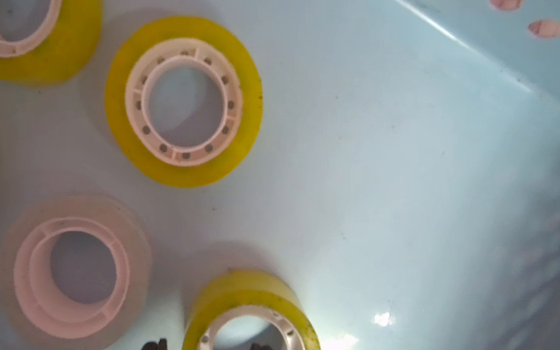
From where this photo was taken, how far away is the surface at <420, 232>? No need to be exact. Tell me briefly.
Close to 14 centimeters.

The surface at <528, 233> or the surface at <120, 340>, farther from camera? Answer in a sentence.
The surface at <528, 233> is further away.

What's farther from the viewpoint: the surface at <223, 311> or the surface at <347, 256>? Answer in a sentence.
I'd go with the surface at <347, 256>.

